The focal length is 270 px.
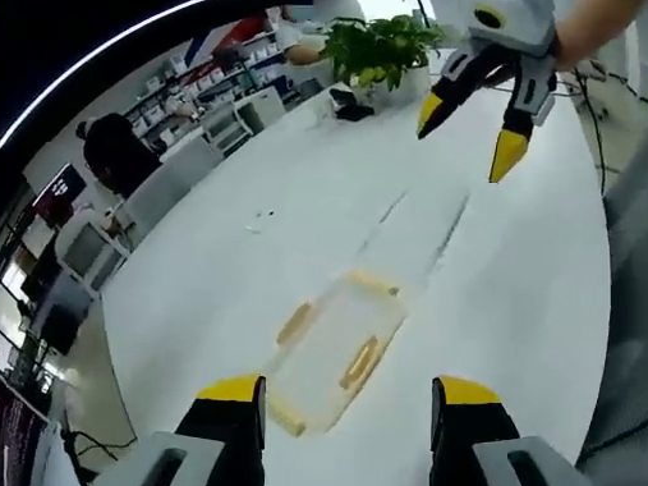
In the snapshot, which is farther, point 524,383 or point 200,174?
point 200,174

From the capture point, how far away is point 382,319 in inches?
11.48

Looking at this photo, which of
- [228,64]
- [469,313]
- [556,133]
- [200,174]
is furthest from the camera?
[228,64]

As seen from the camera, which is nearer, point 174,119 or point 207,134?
point 207,134

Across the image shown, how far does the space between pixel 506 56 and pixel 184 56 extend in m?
6.292

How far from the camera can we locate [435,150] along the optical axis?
0.494 m

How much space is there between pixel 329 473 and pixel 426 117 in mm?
362

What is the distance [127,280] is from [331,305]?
0.747 m

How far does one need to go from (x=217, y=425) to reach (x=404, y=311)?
10.03 inches

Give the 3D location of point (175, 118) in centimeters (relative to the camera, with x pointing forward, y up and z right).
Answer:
(417.0, 235.0, -284.8)

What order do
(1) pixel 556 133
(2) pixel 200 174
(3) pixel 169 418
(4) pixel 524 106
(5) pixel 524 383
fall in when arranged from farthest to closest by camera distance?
(2) pixel 200 174, (1) pixel 556 133, (3) pixel 169 418, (5) pixel 524 383, (4) pixel 524 106

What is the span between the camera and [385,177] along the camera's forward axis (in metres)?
0.487

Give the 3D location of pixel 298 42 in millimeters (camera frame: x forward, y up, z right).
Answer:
(1394, 1290, -199)

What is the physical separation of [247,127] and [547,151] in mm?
3213

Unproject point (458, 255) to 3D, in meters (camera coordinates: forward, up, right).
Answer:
(0.308, -0.014, 0.167)

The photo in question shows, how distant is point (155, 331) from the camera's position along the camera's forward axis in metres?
0.454

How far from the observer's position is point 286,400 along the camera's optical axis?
0.266 m

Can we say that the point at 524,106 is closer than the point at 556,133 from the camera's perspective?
Yes

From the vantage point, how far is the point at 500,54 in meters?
0.166

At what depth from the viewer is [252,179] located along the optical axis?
2.414 feet

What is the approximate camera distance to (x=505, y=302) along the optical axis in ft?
0.785

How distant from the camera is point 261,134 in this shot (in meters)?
1.079

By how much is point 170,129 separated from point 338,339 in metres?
5.566
